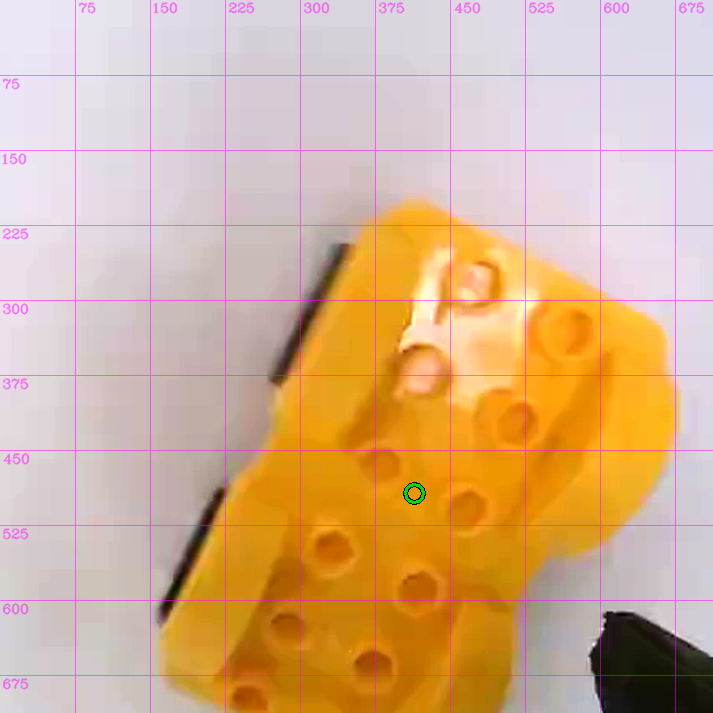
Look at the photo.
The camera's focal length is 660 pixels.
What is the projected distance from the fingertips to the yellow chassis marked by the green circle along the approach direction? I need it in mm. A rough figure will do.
20 mm

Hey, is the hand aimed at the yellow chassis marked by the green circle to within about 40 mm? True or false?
true

